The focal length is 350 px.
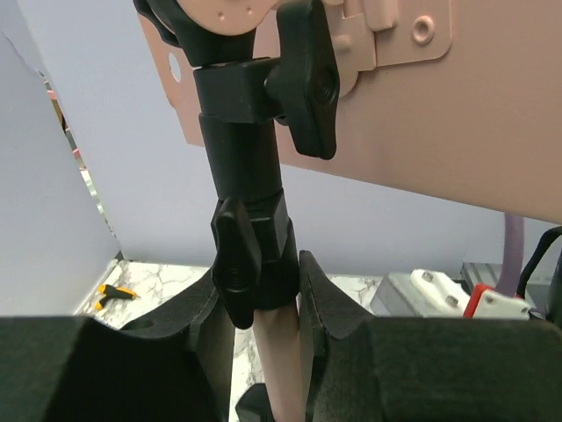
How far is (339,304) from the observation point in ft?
0.286

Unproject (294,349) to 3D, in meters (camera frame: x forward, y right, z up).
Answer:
(0.129, 0.004, -0.051)

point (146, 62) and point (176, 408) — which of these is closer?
point (176, 408)

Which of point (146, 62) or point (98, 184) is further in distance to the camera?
point (98, 184)

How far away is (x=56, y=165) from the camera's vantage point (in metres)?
0.612

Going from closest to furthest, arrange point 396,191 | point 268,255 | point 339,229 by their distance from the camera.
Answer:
point 268,255, point 396,191, point 339,229

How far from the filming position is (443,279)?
18.8cm

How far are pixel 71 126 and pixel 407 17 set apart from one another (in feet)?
2.258

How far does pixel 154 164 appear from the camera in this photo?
0.643 meters

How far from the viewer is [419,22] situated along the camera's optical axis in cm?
8.9

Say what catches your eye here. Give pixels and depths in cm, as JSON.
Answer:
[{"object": "black knob collar", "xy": [250, 263], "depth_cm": 9.5}]

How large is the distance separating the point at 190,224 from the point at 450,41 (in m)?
0.674

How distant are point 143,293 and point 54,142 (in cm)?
31.8

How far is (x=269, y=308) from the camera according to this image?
0.386ft

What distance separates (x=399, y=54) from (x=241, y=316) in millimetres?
88

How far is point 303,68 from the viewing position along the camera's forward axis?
8.3 centimetres

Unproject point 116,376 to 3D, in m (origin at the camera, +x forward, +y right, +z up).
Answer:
(0.044, -0.022, -0.021)

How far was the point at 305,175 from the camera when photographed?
60.8cm
